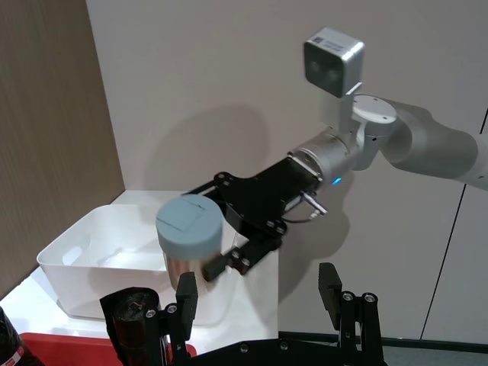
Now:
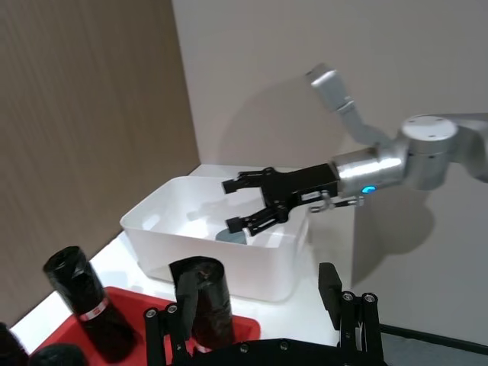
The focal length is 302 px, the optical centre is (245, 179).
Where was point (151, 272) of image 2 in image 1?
[73, 310]
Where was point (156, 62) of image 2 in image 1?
[75, 87]
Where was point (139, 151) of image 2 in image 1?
[56, 179]
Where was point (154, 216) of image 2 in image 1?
[75, 250]
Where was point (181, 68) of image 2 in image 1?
[102, 92]
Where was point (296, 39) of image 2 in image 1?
[218, 70]
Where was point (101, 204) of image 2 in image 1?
[10, 241]
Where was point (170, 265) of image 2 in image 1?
[100, 300]
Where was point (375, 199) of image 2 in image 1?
[296, 216]
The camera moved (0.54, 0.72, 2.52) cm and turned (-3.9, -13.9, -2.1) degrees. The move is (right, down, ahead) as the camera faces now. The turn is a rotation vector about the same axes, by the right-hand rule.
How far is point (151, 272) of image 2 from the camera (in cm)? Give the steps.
Match in image 1: (73, 310)
Lens distortion: small
With the camera's turn undone = (73, 310) rotated by (3.9, 13.9, 2.1) degrees = (159, 271)
Disparity in x = 159 − 151 = 8 px, too small to triangulate
Depth by eye ≈ 51.8 cm
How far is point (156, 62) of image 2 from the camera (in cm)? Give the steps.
Match in image 1: (75, 87)
Lens distortion: small
With the camera's turn undone = (75, 87) rotated by (3.9, 13.9, 2.1) degrees = (162, 70)
Disparity in y = 70 − 62 = 8 px, too small to triangulate
Depth by eye ≈ 74.6 cm
